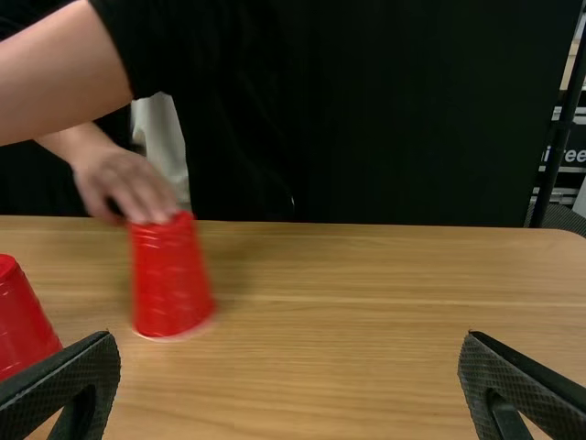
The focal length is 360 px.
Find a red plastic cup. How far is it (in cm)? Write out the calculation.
Position in the image: (174, 302)
Endpoints: (170, 222), (174, 339)
Size in pixels = sqrt((174 - 170)**2 + (339 - 222)**2) = 117 px
Physical size ~ 12.2 cm
Distance = focal length * physical size / size in pixels = 360 * 12.2 / 117 = 37.5 cm
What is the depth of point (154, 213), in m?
0.362
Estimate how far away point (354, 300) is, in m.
0.428
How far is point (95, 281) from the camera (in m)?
0.461
